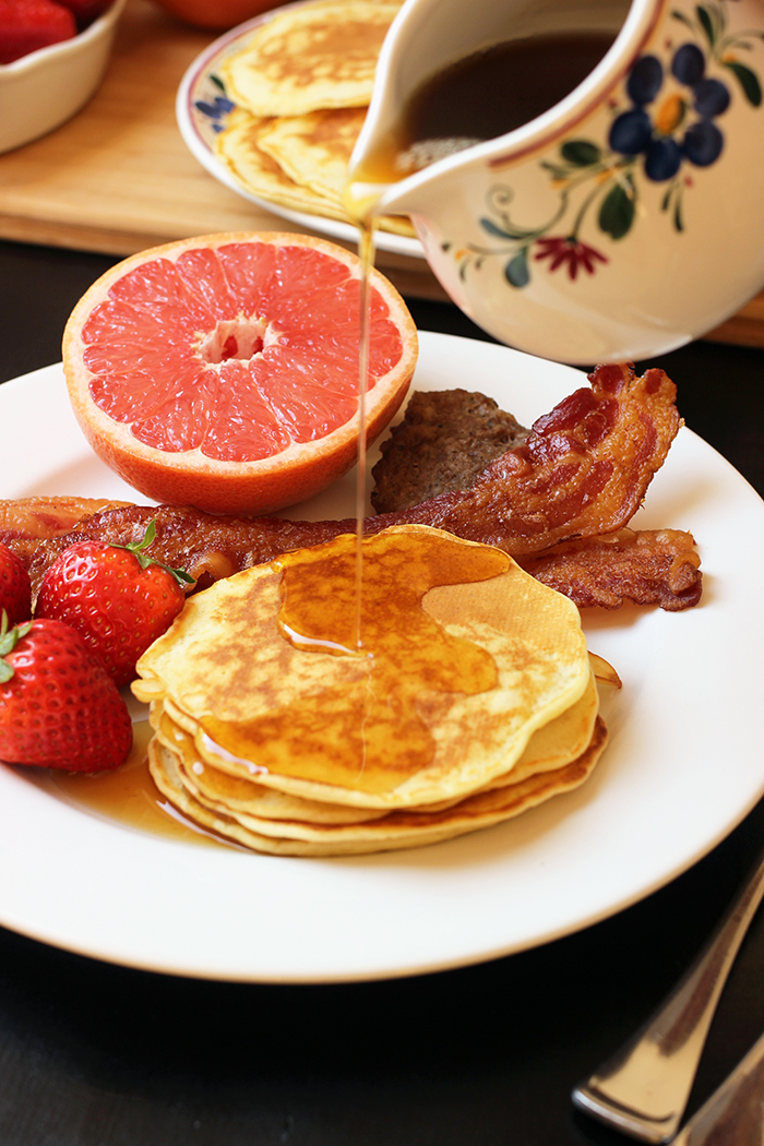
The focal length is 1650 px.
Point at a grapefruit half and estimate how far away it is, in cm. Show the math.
Position in the image: (235, 367)
Edges: (70, 388), (414, 346)
Apparent size = √((414 − 70)² + (388 − 346)²) = 347 px
Physical size ≈ 11.0 cm
Distance from the camera = focal length × physical size / apparent size = 1650 × 11.0 / 347 = 52.3 cm
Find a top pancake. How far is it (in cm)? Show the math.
Position in the image: (320, 684)
Edges: (138, 694), (587, 670)
Apparent size = √((587 − 138)² + (694 − 670)²) = 450 px
Physical size ≈ 11.7 cm
Distance from the camera = focal length × physical size / apparent size = 1650 × 11.7 / 450 = 42.9 cm
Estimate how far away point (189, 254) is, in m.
0.558
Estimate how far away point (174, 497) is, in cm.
51.0
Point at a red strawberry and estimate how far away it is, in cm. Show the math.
Position in the image: (114, 599)
Edges: (47, 571), (169, 624)
Apparent size = √((169 − 47)² + (624 − 571)²) = 133 px
Physical size ≈ 3.7 cm
Distance from the camera = focal length × physical size / apparent size = 1650 × 3.7 / 133 = 45.9 cm
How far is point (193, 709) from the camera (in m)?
0.420
